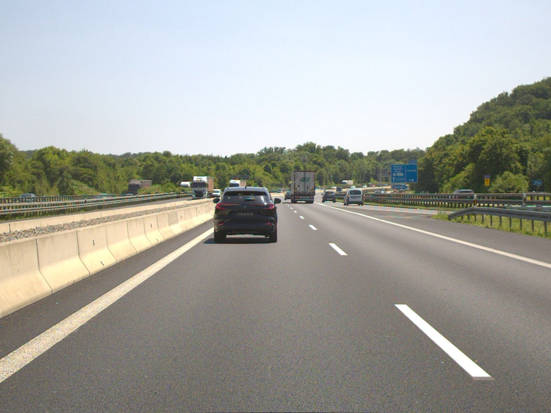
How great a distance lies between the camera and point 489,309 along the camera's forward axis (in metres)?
14.9

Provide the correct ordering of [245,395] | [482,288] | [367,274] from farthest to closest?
[367,274]
[482,288]
[245,395]

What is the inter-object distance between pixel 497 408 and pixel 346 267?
1441cm

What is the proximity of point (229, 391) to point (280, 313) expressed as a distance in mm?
5537

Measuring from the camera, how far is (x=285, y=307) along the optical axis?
605 inches

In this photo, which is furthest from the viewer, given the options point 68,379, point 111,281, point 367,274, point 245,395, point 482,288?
point 367,274

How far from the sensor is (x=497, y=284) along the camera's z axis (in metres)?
18.9

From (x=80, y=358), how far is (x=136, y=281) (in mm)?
8847

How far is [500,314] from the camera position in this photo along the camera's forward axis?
1432 centimetres

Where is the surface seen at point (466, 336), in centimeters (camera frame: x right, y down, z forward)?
(195, 133, 1209)

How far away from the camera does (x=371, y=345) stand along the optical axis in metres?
11.5

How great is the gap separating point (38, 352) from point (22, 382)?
164cm

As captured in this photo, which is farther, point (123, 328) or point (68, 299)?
point (68, 299)

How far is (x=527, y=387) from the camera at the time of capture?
911cm

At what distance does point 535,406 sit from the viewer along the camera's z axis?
8244 mm

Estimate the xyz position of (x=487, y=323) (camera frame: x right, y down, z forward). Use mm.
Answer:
(2399, 1313, 13354)

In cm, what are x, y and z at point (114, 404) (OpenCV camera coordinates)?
(-112, 137, 824)

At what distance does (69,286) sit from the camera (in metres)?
17.3

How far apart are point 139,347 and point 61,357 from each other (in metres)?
0.94

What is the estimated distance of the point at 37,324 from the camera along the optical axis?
13.2 m

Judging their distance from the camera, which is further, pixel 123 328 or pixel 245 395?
pixel 123 328

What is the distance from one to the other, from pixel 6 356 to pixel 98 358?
89cm

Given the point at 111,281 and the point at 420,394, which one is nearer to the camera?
the point at 420,394
